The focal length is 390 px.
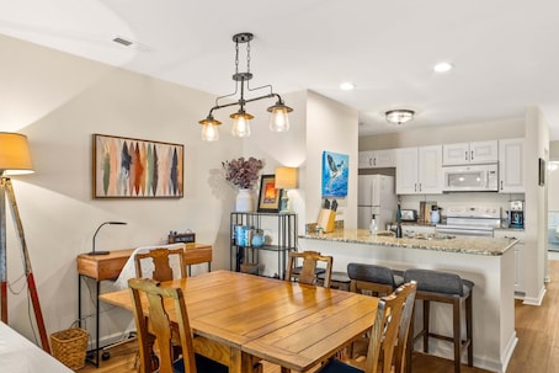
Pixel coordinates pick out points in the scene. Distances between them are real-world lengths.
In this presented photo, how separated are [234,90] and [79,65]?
1491mm

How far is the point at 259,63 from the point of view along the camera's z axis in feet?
11.2

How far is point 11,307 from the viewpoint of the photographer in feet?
9.81

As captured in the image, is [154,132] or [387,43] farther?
[154,132]

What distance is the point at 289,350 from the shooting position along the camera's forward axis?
1.52 metres

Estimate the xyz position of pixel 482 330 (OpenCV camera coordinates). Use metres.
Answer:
(1.60, 1.13, 2.90)

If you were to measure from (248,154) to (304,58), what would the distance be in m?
1.73

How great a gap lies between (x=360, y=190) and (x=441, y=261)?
9.65 feet

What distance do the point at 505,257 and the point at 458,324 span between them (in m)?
0.78

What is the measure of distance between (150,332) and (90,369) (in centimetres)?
157

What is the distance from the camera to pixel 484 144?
5292 millimetres

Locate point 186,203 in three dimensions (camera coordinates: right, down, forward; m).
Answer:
(-0.97, 0.19, 4.17)

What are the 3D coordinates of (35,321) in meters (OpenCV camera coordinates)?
(-1.88, 1.05, 3.11)

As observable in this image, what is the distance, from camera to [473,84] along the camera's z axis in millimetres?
3769

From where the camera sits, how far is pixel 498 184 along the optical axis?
5.18 meters

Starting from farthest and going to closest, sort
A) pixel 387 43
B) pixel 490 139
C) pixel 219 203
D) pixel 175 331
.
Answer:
1. pixel 490 139
2. pixel 219 203
3. pixel 387 43
4. pixel 175 331

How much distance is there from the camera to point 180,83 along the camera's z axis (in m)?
4.07

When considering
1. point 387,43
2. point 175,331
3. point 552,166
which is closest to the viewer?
point 175,331

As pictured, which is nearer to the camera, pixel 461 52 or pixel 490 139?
pixel 461 52

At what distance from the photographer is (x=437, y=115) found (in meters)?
5.11

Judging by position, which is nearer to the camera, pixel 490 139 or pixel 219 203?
pixel 219 203

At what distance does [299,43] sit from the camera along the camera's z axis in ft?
9.66

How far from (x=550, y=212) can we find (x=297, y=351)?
1038 centimetres
